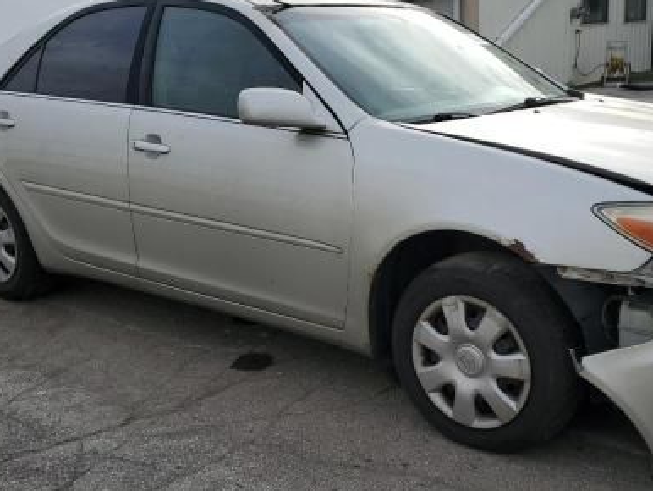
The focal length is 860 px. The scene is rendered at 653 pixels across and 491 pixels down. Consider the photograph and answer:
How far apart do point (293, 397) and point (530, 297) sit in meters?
1.22

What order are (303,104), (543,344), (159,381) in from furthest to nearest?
(159,381)
(303,104)
(543,344)

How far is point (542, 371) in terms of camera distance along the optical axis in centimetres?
272

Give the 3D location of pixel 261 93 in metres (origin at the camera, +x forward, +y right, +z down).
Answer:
(3.22, -0.24, -0.57)

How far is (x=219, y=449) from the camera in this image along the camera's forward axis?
315cm

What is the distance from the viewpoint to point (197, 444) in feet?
10.5

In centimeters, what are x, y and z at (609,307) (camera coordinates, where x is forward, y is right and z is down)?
(270, 91, 20)

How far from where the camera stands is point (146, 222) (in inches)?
153

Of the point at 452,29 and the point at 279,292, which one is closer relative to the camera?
the point at 279,292

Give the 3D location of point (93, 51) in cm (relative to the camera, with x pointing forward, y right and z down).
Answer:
(424, -112, -94)

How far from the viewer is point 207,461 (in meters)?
3.07

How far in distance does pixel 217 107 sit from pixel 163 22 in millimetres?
599

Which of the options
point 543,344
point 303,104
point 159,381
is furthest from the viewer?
point 159,381

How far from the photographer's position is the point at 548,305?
8.90ft

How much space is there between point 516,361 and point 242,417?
1.16 meters

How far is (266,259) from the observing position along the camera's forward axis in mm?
3446

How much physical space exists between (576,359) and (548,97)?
5.12 ft

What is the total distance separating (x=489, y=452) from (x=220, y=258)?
4.52 ft

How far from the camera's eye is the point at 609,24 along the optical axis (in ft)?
52.0

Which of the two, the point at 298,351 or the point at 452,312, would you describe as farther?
the point at 298,351

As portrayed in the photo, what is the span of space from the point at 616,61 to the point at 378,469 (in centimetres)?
1443

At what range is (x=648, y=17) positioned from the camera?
56.7 feet
